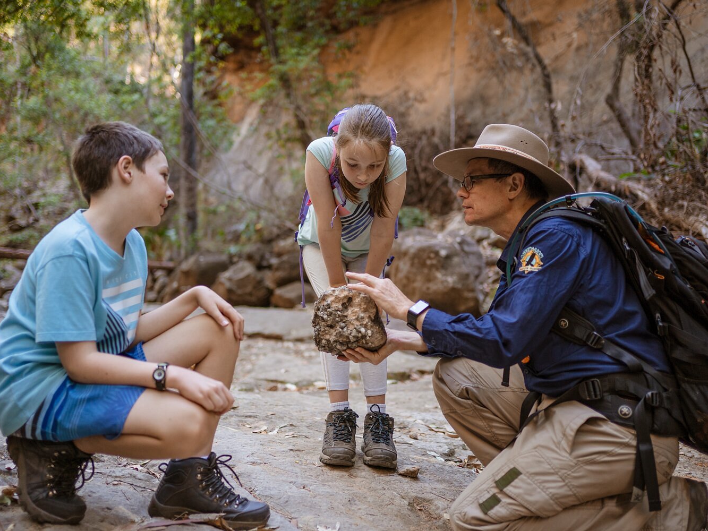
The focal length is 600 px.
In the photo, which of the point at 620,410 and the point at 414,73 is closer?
the point at 620,410

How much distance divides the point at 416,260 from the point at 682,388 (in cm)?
486

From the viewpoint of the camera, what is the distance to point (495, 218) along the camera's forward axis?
2.51 meters

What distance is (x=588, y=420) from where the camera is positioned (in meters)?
2.07

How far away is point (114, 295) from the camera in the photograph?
2026 millimetres

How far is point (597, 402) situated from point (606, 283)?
1.39ft

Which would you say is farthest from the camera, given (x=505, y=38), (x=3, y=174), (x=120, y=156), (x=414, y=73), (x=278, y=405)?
(x=414, y=73)

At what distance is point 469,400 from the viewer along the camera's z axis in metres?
2.57

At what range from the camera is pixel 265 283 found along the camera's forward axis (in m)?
10.1

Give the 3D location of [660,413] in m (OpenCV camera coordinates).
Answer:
(1.06, 0.51, 2.05)

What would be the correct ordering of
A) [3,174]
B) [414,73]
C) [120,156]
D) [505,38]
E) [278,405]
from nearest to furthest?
[120,156] → [278,405] → [505,38] → [3,174] → [414,73]

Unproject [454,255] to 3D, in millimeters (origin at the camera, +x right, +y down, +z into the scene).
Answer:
(1163, -114, 6849)

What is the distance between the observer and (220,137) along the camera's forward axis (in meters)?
12.4

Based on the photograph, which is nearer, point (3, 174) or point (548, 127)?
point (548, 127)

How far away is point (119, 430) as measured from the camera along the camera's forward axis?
1.83 meters

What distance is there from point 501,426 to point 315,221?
135 centimetres

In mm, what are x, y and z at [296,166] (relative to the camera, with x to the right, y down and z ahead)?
(-1167, -1992, 12101)

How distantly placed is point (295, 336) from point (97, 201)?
533cm

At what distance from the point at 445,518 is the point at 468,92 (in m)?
10.0

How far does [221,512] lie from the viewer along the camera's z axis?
2.05 m

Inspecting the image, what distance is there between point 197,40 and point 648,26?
9.01 meters

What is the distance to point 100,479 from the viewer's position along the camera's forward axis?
2.37 meters

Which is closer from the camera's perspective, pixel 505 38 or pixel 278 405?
pixel 278 405
